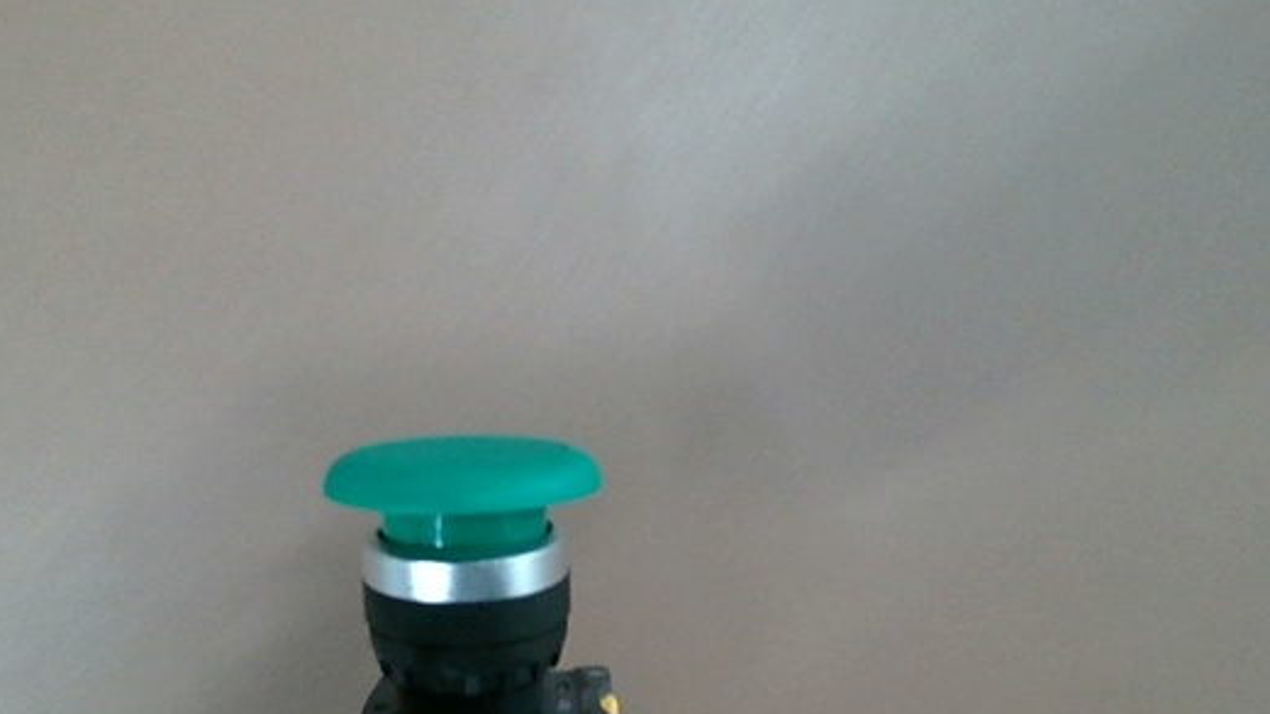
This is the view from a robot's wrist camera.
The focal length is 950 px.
(1) Tell me the actual length of the green-capped button. [cm] Round it.
Solution: approx. 4cm
